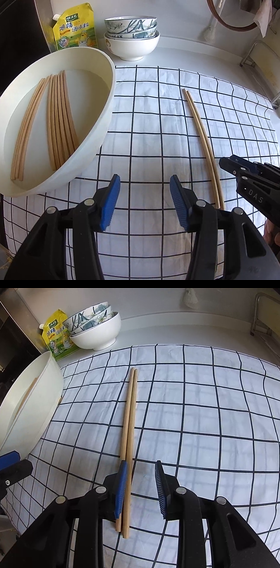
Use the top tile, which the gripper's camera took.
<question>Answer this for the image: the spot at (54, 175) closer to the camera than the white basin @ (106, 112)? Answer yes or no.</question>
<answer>yes</answer>
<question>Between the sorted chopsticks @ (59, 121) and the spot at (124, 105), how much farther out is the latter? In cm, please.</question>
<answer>4.5 centimetres</answer>
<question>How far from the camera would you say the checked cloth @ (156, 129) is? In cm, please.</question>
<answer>21.5 centimetres</answer>
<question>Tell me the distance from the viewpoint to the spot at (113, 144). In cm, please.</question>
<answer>20.2 centimetres</answer>
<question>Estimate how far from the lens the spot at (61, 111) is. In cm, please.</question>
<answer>19.4 centimetres</answer>
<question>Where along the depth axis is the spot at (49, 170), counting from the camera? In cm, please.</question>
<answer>15.6 centimetres</answer>
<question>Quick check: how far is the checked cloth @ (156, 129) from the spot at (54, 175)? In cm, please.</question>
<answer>16.4 centimetres</answer>
